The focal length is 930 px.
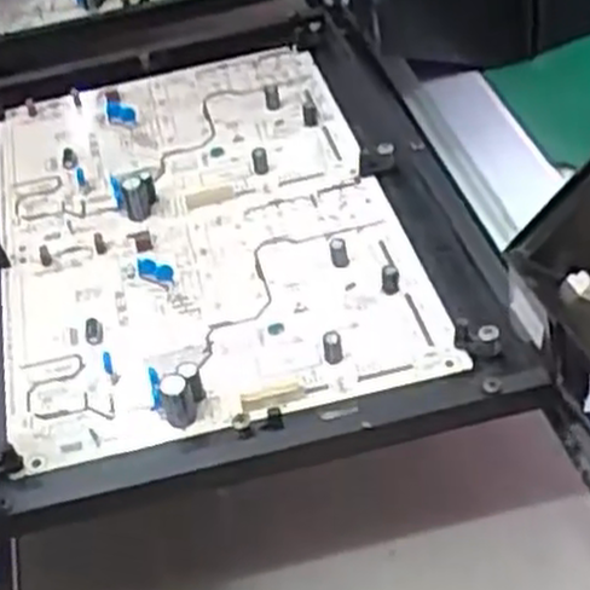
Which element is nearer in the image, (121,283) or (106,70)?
(121,283)

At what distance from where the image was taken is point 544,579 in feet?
1.389

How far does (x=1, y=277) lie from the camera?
0.469m

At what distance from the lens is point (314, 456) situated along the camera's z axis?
0.369 m

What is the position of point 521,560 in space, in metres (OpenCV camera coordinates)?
(0.105, 0.123, 0.433)

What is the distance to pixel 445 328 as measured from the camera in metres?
0.418

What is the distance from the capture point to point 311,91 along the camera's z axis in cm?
56.9

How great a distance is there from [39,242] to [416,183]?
0.198 m

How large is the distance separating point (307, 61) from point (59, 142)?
16.1 centimetres

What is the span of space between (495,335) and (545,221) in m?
0.074

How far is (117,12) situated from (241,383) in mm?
354

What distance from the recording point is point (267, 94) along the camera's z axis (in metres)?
0.562

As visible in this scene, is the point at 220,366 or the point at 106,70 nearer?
the point at 220,366

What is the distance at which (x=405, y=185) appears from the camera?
49.1 centimetres

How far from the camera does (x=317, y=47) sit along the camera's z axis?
59.5 centimetres

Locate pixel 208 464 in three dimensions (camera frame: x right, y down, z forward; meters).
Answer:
(-0.034, 0.067, 0.363)

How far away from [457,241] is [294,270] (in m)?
0.079

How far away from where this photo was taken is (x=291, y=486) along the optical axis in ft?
1.508

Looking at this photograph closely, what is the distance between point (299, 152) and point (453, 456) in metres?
0.184

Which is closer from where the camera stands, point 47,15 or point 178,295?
point 178,295

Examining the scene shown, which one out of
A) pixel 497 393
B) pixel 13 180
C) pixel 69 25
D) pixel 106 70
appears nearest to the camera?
pixel 497 393

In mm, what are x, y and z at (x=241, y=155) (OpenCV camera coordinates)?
(-30, -77, 519)

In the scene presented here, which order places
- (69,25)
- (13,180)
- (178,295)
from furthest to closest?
(69,25) → (13,180) → (178,295)
